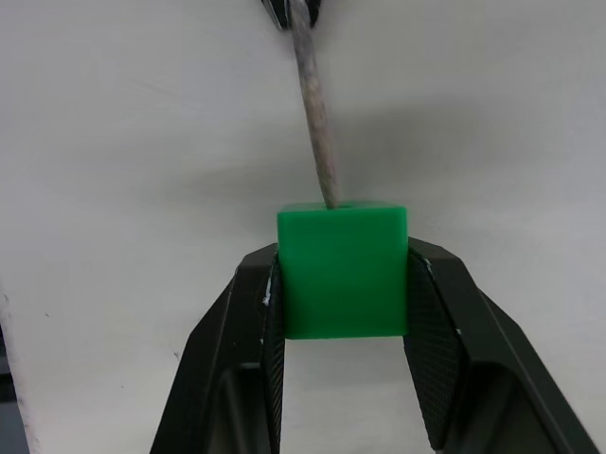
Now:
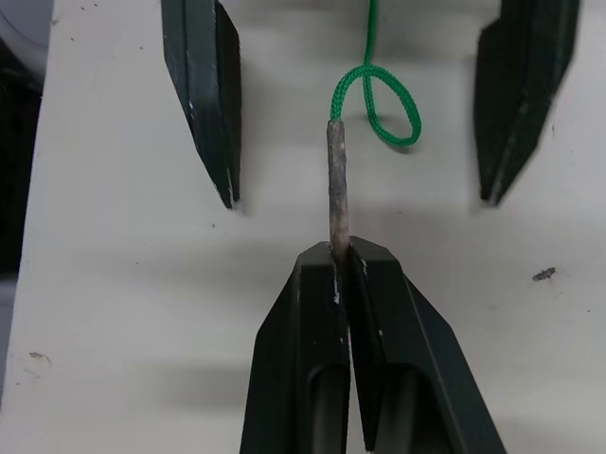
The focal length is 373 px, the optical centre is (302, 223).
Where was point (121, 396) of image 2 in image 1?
[100, 120]
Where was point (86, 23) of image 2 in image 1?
out of view
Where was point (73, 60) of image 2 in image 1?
out of view
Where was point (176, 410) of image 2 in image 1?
[160, 120]
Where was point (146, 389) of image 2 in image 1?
[124, 106]
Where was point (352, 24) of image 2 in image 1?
out of view
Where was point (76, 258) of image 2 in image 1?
out of view
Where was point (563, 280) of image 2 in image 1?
out of view
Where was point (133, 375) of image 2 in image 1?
[106, 96]
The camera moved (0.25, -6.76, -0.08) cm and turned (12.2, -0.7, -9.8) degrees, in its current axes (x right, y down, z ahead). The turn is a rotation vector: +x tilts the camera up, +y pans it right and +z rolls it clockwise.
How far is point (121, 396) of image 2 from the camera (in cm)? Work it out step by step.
Match in image 1: (100, 120)
Lens distortion: small
Corrected for the turn = (100, 120) rotated by (-12.2, 0.7, 9.8) degrees = (127, 171)
Shift in y = 171 − 396 = -225 px
Pixels from centre = 171 − 223 = -52 px
Depth = (focal length × move down − pixels from centre × move ahead) ÷ shift = (373 × (-6.76) − (-52) × (-0.08)) ÷ (-225) = (-2521.48 − 4.16) ÷ (-225) = -2525.64 ÷ (-225) = 11.2 cm
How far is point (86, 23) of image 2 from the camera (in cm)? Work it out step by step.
Match in image 1: out of view, so can't triangulate
Depth by eye ≈ 12.6 cm
